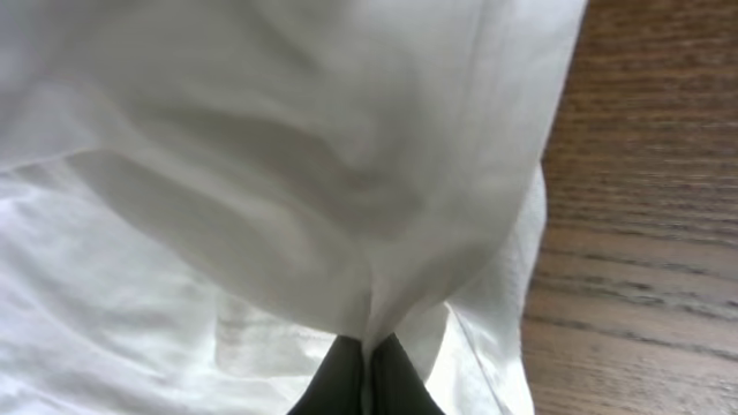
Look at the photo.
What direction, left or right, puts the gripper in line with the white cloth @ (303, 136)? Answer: left
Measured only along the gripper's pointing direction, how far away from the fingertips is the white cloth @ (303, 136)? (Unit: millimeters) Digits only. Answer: 41
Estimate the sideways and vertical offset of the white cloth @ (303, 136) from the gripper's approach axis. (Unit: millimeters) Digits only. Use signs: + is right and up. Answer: -19, 43
